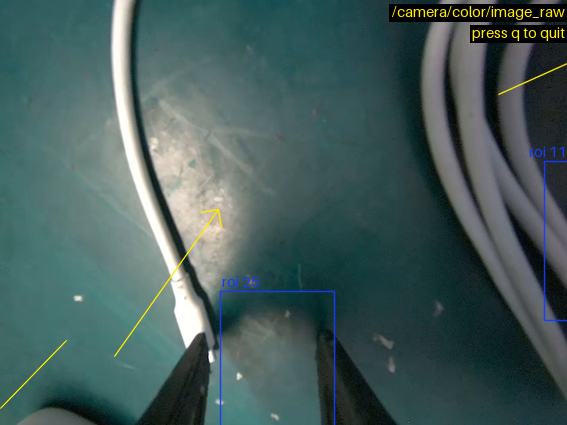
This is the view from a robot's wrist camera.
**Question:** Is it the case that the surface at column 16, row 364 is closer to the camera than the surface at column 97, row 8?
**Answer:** nope

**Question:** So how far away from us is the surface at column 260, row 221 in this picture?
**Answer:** 9.0 cm

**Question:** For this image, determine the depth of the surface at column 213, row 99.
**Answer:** 7.9 cm

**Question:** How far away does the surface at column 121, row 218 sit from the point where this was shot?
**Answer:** 9.1 cm

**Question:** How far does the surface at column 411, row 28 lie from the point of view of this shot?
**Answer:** 7.3 cm

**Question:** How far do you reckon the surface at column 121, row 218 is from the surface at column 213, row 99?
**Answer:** 5.3 cm

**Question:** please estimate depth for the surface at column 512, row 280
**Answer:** 8.7 cm

